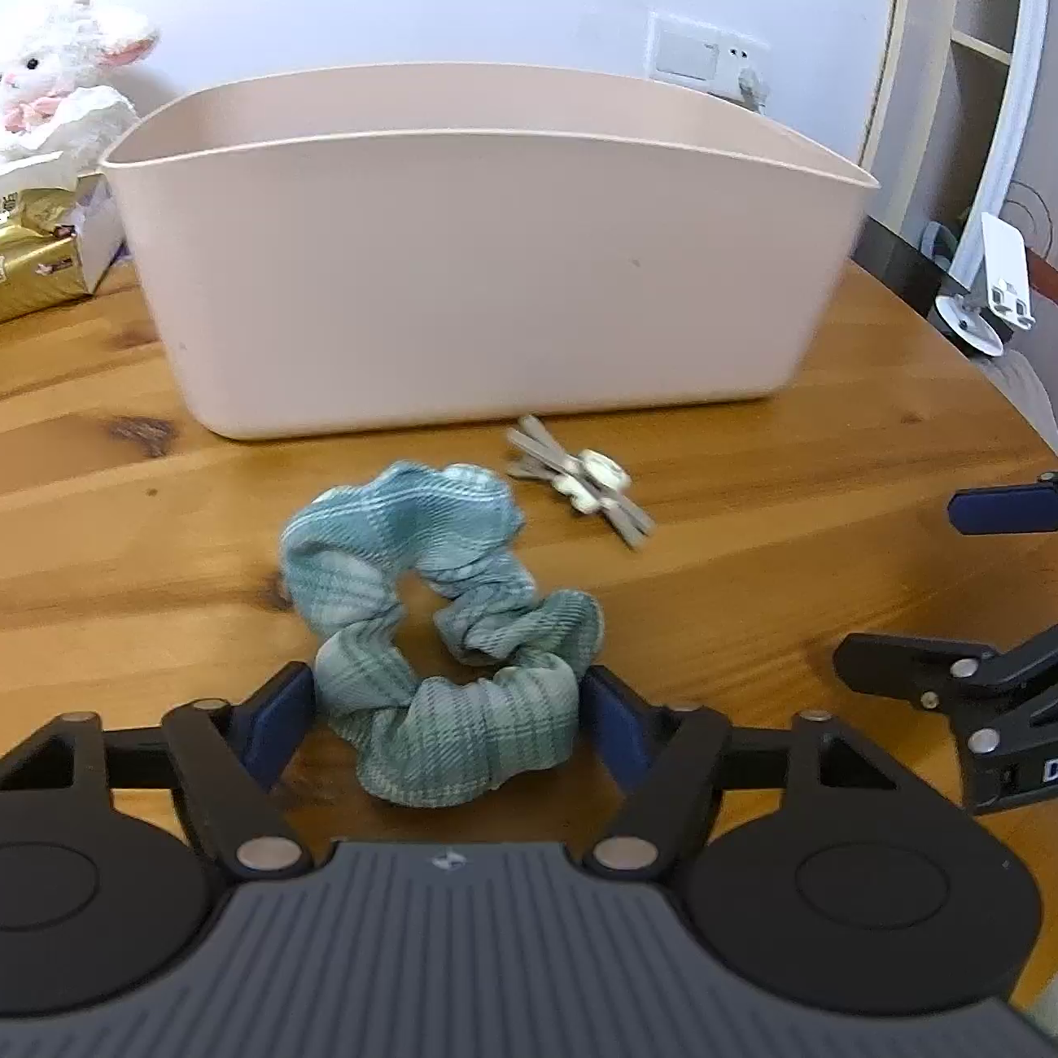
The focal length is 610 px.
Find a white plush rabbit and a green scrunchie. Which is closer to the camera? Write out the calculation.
White plush rabbit: at (38, 93), depth ≈ 28.4 cm
Green scrunchie: at (436, 744), depth ≈ 12.6 cm
Comparison: 12.6 < 28.4
Closer: green scrunchie
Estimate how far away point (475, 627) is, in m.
0.145
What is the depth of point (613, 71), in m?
0.490
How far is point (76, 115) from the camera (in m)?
0.298
